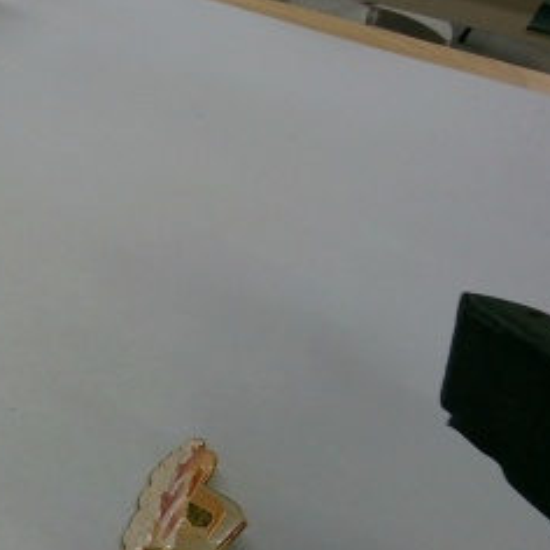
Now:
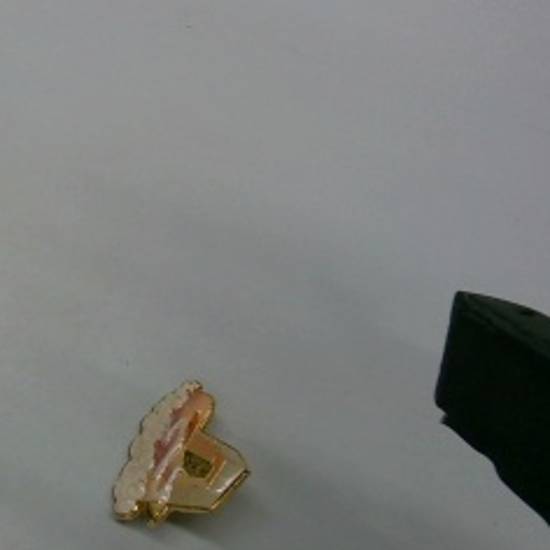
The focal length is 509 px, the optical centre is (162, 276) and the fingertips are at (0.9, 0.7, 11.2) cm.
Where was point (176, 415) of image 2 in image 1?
[181, 470]
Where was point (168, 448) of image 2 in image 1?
[174, 500]
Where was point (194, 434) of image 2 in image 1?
[197, 488]
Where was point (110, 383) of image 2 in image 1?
[122, 438]
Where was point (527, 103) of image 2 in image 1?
[509, 191]
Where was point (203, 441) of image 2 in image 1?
[206, 494]
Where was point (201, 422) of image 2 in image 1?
[204, 477]
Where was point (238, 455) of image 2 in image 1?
[237, 508]
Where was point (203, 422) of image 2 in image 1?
[206, 477]
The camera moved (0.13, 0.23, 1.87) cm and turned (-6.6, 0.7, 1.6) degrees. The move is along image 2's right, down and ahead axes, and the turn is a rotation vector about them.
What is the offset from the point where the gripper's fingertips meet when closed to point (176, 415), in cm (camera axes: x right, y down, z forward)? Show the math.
In image 1: (181, 470)
Lens distortion: small
Corrected for the turn = (181, 470) rotated by (6.6, -0.7, -1.6) degrees = (179, 405)
Shift in y = 405 − 415 = -10 px
Pixels from centre = 405 − 276 = 129 px
Depth = (focal length × move down − pixels from centre × move ahead) ÷ shift = (509 × 0.23 − 129 × 1.87) ÷ (-10) = (117.07 − 241.23) ÷ (-10) = -124.16 ÷ (-10) = 12.4 cm
Right of the camera = (x − centre x) × depth ÷ focal length = (176 − 162) × 12.4 ÷ 509 = 0.3 cm
Down from the camera = (y − centre y) × depth ÷ focal length = (415 − 276) × 12.4 ÷ 509 = 3.4 cm
From the fingertips = (right, down, depth) − fingertips = (0.3, 3.4, 12.4) − (0.9, 0.7, 11.2) = (-0.6, 2.7, 1.2) cm
Would closing now pinch that exact spot? no
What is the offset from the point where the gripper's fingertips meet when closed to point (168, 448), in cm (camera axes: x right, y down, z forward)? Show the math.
In image 1: (174, 500)
Lens distortion: small
Corrected for the turn = (174, 500) rotated by (6.6, -0.7, -1.6) degrees = (173, 433)
Shift in y = 433 − 448 = -15 px
Pixels from centre = 433 − 276 = 157 px
Depth = (focal length × move down − pixels from centre × move ahead) ÷ shift = (509 × 0.23 − 157 × 1.87) ÷ (-15) = (117.07 − 293.59) ÷ (-15) = -176.52 ÷ (-15) = 11.8 cm
Right of the camera = (x − centre x) × depth ÷ focal length = (168 − 162) × 11.8 ÷ 509 = 0.1 cm
Down from the camera = (y − centre y) × depth ÷ focal length = (448 − 276) × 11.8 ÷ 509 = 4.0 cm
From the fingertips = (right, down, depth) − fingertips = (0.1, 4.0, 11.8) − (0.9, 0.7, 11.2) = (-0.8, 3.3, 0.6) cm
Would closing now pinch that exact spot? no
